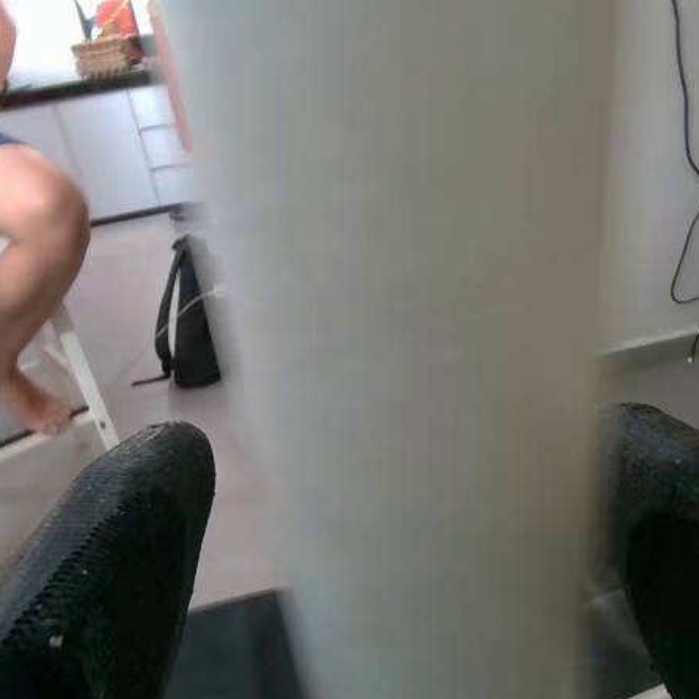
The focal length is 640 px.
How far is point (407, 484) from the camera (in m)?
0.07
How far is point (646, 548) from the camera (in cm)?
7.6
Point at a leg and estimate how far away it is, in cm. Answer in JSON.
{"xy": [46, 219], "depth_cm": 95.7}
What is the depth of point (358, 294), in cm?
6.3
